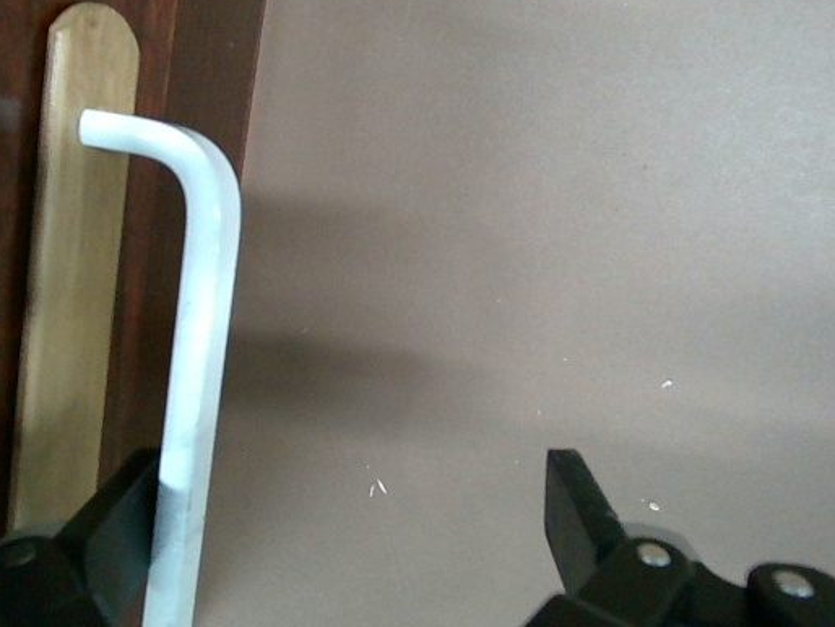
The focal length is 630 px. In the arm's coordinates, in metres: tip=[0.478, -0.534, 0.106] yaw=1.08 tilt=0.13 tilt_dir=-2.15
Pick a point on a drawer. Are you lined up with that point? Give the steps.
Drawer: at (117, 43)
Where the gripper would land: (410, 364)
Gap right in the picture ≈ -0.054 m
Gap up in the picture ≈ 0.113 m
Picture right, in the arm's axes = (cos(yaw), sin(yaw)) = (cos(1.08), sin(1.08)) = (0.471, 0.882)
Picture up, in the arm's axes = (-sin(yaw), cos(yaw)) = (-0.882, 0.471)
Move = gap right × picture right + gap up × picture up = -0.054 × (0.471, 0.882) + 0.113 × (-0.882, 0.471) = (-0.125, 0.006) m
Goal = tip + move = (0.478, -0.534) + (-0.125, 0.006) = (0.353, -0.528) m
Length of the move = √((-0.125)² + 0.006²) = 0.125 m
Lined up (within 0.02 m)? 0.125 ≥ 0.02, so no
